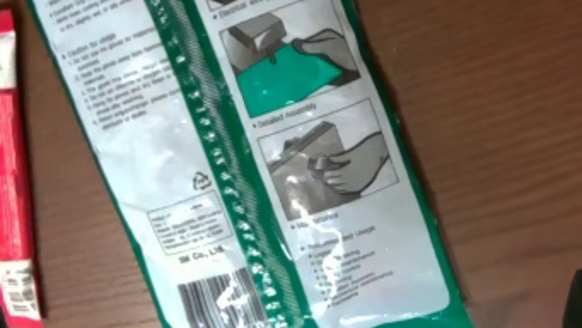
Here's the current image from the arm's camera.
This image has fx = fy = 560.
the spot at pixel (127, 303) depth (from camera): 27.7cm
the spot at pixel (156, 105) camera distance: 23.6cm
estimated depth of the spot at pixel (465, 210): 25.6cm
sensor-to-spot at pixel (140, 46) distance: 23.0cm
